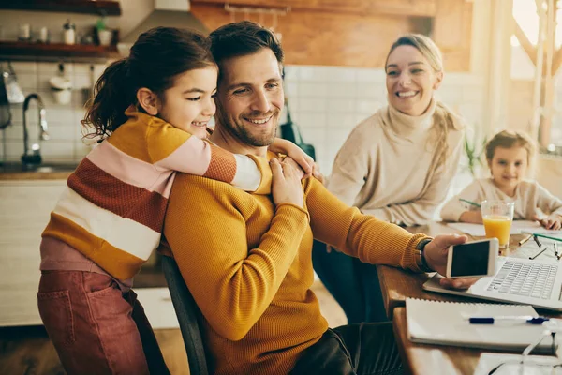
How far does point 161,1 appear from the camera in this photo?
332 centimetres

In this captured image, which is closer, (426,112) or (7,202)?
(426,112)

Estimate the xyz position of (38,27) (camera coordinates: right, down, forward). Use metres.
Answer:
(-1.56, -1.03, 3.39)

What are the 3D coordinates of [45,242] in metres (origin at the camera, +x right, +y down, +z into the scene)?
(-0.52, 0.12, 1.17)

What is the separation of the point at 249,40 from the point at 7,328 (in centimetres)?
247

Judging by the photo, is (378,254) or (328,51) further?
(328,51)

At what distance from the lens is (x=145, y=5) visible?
3.46m

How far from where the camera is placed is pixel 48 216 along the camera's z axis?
289 cm

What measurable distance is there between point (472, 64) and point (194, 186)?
130 inches

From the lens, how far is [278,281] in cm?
104

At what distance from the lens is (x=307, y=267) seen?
125cm

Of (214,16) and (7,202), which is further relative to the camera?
(214,16)

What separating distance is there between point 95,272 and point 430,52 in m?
1.49

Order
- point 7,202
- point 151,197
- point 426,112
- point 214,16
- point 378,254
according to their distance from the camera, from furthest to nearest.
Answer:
point 214,16 > point 7,202 > point 426,112 > point 378,254 > point 151,197

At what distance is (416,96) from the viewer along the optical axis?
201 centimetres

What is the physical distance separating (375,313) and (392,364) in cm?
62

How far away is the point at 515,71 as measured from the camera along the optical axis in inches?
149

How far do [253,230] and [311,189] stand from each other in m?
0.34

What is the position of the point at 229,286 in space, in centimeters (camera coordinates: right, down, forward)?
(-9, 18, 97)

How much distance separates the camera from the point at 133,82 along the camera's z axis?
48.7 inches

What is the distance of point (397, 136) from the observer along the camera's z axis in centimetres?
203

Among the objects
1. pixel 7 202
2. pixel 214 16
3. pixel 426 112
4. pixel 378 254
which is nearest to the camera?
pixel 378 254

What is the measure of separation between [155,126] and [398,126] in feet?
3.79
